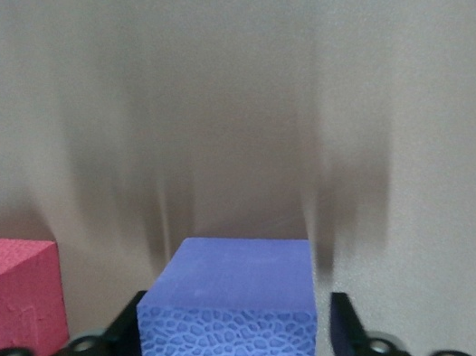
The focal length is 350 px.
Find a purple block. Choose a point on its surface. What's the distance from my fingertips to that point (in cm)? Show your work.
Where the fingertips would meet: at (242, 317), depth ≈ 16.4 cm
Purple block: at (230, 326), depth ≈ 11.3 cm
Forward = object depth - fingertip depth = 11.3 - 16.4 = -5.1 cm
Right of the fingertips ≈ -0.1 cm
Down from the fingertips ≈ -1.6 cm
Straight-line distance = √(forward² + right² + down²) = √((-5.1)² + (-0.1)² + (-1.6)²) = 5.3 cm
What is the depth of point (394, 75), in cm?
14.7
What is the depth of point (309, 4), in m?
0.144
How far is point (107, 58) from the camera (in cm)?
15.6
